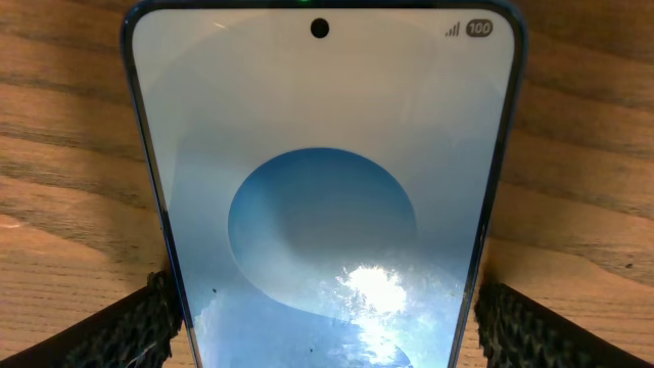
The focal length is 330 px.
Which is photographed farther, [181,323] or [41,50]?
[181,323]

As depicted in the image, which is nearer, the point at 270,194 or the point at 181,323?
the point at 270,194

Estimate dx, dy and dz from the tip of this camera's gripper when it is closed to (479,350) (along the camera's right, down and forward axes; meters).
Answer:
(0.049, 0.019, 0.009)

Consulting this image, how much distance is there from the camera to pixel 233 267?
3.21 inches

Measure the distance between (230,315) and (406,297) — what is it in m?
0.05

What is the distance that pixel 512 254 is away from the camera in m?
0.09

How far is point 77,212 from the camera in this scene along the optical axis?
0.09 metres

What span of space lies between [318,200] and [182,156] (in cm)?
3.0

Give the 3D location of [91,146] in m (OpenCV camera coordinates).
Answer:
(-0.057, -0.009, 0.078)

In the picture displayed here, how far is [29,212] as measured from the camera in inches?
3.36

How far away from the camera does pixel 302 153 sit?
69 mm

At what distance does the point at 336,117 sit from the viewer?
0.07 m

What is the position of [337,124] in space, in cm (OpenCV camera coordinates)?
(0.2, -1.2, 6.6)

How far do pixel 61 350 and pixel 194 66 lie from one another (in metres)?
0.06

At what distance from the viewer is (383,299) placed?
84 mm

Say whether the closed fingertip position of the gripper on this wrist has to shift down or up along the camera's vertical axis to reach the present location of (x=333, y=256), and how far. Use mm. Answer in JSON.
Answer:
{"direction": "up", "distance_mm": 17}

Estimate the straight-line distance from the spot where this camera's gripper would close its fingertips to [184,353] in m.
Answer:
0.05

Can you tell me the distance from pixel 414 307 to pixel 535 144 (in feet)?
0.16

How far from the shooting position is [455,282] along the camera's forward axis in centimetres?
8.2

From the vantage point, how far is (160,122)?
0.07 metres

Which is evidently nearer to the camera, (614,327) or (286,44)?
(286,44)

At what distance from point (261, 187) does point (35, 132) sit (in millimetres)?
56

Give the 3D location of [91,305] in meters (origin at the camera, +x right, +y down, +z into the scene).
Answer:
(-0.071, 0.036, 0.098)

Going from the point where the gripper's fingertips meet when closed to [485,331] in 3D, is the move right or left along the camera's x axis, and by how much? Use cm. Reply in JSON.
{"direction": "right", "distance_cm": 4.5}

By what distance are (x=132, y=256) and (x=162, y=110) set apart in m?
0.05
